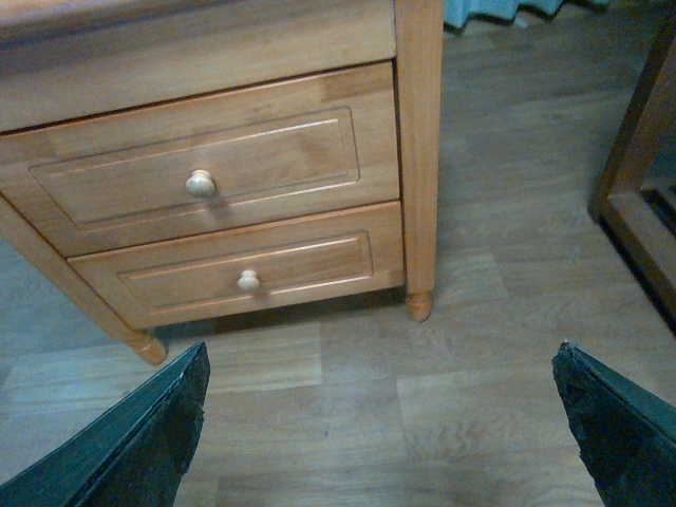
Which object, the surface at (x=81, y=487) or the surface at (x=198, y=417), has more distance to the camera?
surface at (x=198, y=417)
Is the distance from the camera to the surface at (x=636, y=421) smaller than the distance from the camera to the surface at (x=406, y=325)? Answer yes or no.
yes
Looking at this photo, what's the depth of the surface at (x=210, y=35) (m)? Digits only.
0.306
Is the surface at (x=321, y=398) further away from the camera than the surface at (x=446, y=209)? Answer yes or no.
no
